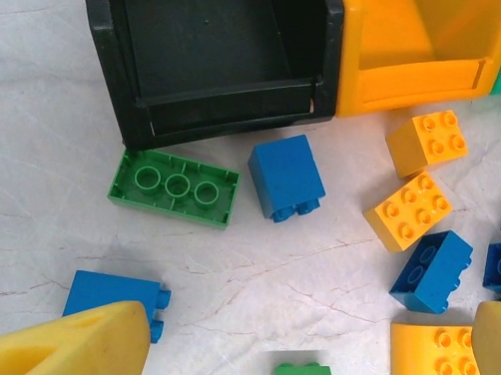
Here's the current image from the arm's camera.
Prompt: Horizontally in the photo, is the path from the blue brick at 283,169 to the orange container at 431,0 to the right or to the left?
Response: right

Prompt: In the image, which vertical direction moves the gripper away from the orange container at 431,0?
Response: down

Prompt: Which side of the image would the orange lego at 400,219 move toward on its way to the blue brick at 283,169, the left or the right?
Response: left

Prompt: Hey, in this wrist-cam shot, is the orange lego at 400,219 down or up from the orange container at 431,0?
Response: down

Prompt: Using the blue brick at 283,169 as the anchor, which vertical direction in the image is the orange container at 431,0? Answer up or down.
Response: up

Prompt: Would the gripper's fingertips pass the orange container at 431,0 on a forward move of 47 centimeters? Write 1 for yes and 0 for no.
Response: 1

